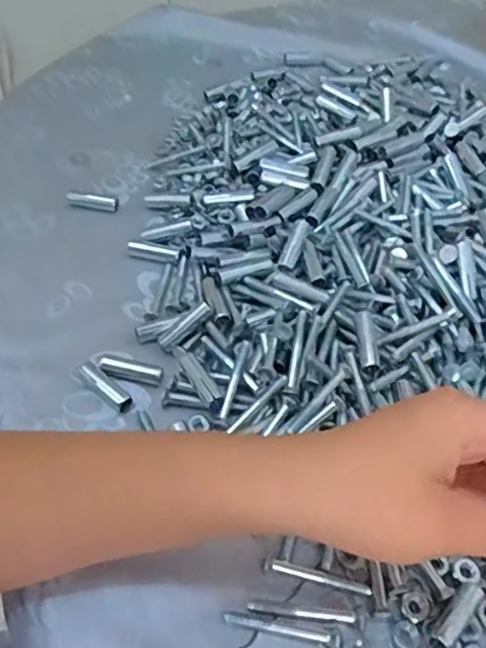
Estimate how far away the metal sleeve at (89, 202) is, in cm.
48.7
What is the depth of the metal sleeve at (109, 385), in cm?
37.7
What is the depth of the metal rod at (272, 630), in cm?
29.7
